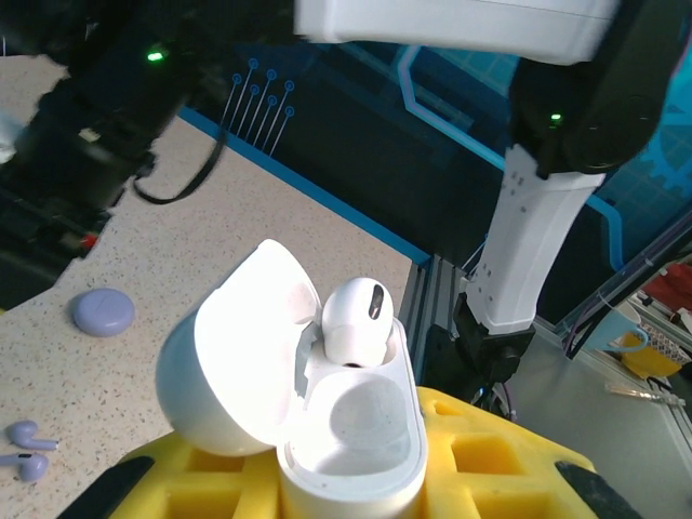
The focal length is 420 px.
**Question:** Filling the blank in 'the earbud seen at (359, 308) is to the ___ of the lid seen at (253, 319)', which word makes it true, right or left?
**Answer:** Right

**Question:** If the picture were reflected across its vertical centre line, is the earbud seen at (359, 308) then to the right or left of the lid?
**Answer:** Left

